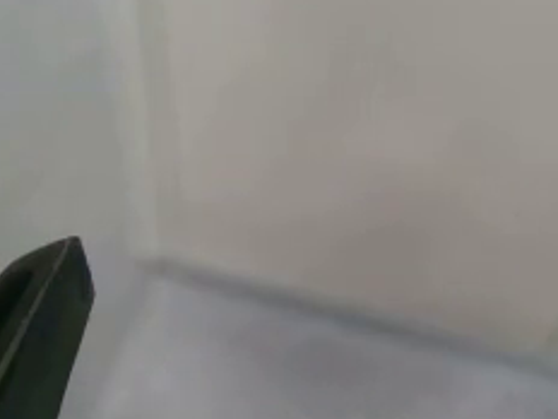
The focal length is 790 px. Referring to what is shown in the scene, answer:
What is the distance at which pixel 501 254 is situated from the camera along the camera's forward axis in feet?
2.222

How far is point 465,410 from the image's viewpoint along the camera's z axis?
2.760ft

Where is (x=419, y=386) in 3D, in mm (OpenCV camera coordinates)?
(157, 197, 856)

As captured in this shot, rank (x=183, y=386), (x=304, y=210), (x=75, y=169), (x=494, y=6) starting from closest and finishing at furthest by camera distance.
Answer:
(x=494, y=6) < (x=75, y=169) < (x=304, y=210) < (x=183, y=386)

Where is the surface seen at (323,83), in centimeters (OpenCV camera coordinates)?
(3.3, -9.1, 59.1)

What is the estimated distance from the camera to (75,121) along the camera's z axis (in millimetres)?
579

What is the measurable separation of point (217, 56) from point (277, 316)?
0.379 m

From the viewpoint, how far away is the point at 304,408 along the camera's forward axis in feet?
2.716

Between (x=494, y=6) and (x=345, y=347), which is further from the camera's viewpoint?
(x=345, y=347)

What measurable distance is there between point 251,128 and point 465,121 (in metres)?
0.169

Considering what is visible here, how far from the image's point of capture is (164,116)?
2.159ft

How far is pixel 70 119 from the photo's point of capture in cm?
57.1

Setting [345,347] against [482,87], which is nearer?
[482,87]

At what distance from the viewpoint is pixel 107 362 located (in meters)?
0.783

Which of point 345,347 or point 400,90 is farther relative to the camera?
point 345,347

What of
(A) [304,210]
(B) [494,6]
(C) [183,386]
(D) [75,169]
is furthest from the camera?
(C) [183,386]

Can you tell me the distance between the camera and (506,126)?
57.5 centimetres

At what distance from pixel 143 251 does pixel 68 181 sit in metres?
0.202

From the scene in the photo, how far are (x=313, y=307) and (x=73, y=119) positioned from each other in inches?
16.44

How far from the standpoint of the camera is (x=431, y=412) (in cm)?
83.6

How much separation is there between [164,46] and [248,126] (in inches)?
3.48

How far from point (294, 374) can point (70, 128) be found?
15.70 inches

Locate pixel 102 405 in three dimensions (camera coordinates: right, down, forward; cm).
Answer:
(-17.9, 20.0, 79.5)
